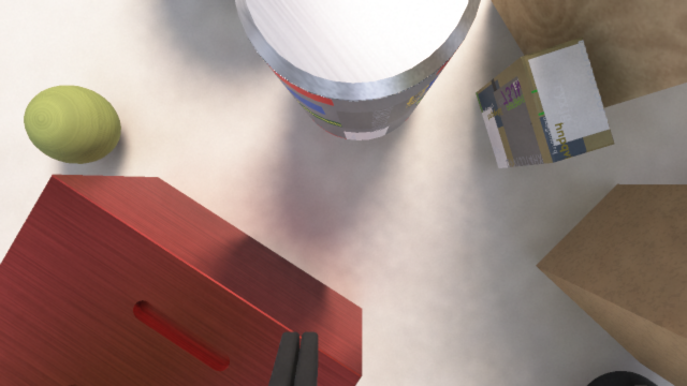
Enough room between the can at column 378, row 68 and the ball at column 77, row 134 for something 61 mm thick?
Yes.
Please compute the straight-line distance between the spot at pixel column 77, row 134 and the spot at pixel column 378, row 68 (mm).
167 mm.
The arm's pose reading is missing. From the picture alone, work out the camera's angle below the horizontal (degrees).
86 degrees.
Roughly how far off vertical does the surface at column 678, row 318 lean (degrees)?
0 degrees.
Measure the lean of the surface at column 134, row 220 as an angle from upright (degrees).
1 degree.
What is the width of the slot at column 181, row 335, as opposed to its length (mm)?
8 mm.
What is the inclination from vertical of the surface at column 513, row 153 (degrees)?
0 degrees.
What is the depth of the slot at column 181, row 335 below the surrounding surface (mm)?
5 mm.
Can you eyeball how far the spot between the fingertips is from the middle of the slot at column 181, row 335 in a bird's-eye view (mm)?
56 mm.
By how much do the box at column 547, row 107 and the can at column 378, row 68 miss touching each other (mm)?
30 mm.
